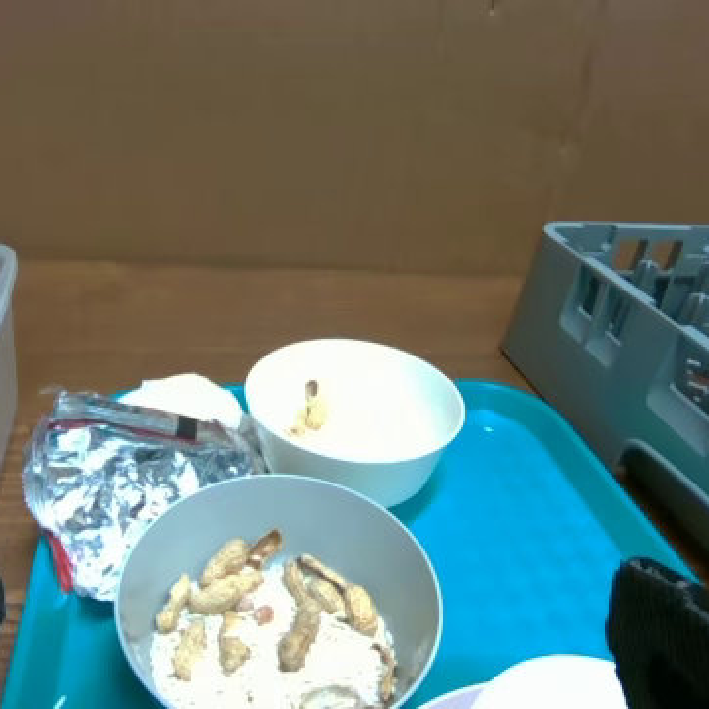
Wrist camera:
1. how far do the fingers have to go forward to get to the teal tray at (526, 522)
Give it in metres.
~0.199 metres
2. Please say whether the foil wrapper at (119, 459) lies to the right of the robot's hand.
no
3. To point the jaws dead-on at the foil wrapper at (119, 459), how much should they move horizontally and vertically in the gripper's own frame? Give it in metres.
0.085 metres left, 0.098 metres down
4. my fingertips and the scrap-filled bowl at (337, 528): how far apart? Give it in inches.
~7.7 inches
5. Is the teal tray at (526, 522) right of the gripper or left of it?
right
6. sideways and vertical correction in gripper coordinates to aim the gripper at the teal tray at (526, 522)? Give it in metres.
0.119 metres right, 0.160 metres down
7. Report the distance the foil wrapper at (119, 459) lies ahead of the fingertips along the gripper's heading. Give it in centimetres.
~16.9 centimetres
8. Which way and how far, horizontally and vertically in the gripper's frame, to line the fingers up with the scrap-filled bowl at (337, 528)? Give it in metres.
0.014 metres right, 0.122 metres down
